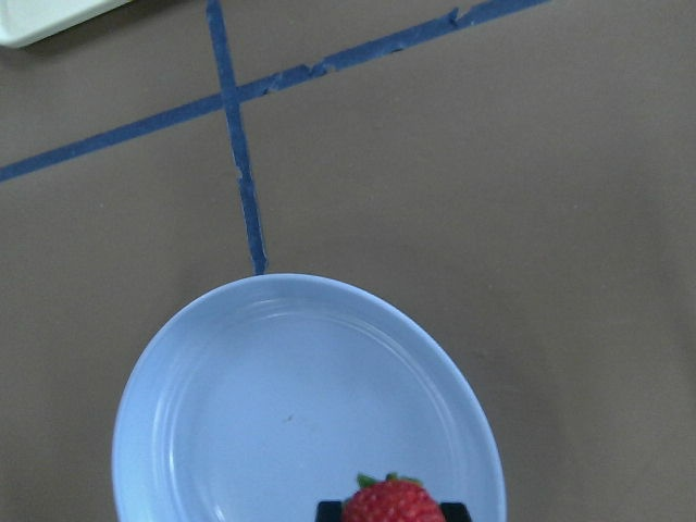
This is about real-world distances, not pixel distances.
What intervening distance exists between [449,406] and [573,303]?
0.246ft

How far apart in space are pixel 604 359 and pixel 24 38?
0.390m

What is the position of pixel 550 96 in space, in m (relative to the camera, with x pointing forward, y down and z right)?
(0.240, -0.078, 0.096)

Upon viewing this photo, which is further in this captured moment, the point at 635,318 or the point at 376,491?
the point at 635,318

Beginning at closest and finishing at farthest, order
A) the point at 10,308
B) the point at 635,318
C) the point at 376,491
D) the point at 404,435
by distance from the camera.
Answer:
the point at 376,491 → the point at 635,318 → the point at 404,435 → the point at 10,308

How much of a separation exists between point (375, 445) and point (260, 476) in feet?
0.223

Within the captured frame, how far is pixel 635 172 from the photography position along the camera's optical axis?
0.752 ft

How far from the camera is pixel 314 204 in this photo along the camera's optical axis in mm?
272

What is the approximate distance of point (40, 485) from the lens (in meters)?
0.317

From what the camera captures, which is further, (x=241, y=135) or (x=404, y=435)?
(x=241, y=135)

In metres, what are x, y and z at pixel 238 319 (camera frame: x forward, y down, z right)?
(0.266, 0.032, -0.059)

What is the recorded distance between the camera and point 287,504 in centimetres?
26.7

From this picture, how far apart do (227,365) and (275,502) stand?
3.04 inches

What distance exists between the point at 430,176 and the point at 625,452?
157 mm

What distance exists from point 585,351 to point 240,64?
0.236 m

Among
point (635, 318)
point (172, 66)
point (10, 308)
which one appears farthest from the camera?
point (10, 308)

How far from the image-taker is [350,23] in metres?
0.269

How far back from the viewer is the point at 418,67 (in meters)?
0.258

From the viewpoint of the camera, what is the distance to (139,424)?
0.276 meters

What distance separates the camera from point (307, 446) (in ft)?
0.866

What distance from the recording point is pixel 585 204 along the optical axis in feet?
0.770

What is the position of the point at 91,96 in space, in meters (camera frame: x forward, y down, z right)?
(0.315, -0.102, -0.161)

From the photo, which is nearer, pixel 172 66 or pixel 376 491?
pixel 376 491
